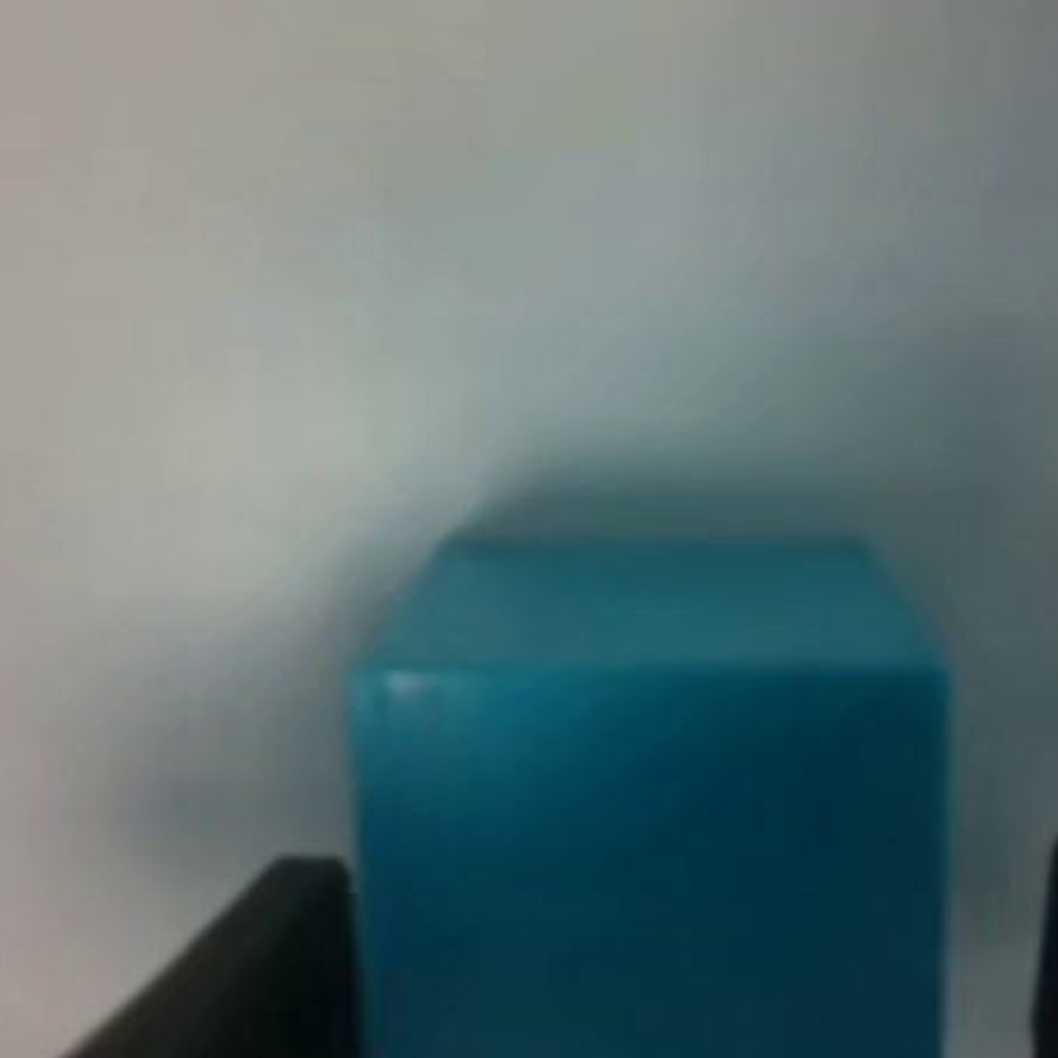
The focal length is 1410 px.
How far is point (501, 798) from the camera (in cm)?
9.2
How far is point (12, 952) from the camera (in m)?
0.127
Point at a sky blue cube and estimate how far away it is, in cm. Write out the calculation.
Position in the image: (652, 761)
Edges: (359, 828), (945, 828)
Apparent span = 945 − 359 = 586 px
True span ≈ 3.8 cm
Distance from the camera = focal length × true span / apparent span = 1410 × 3.8 / 586 = 9.1 cm
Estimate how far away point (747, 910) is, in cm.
9.4
